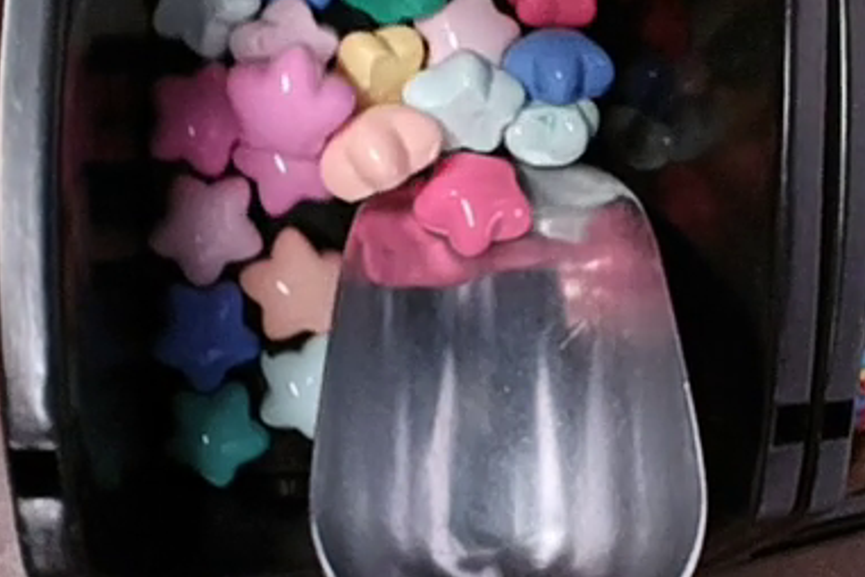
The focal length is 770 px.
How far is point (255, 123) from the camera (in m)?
0.142
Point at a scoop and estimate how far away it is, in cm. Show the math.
Location: (511, 475)
Edges: (317, 544), (702, 478)
Apparent span = sqrt((702 - 317)^2 + (544 - 478)^2) = 391 px
Physical span ≈ 5.7 cm
Distance = focal length * physical span / apparent span = 770 * 5.7 / 391 = 11.2 cm
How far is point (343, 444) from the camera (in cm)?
11.4
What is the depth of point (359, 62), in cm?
14.7
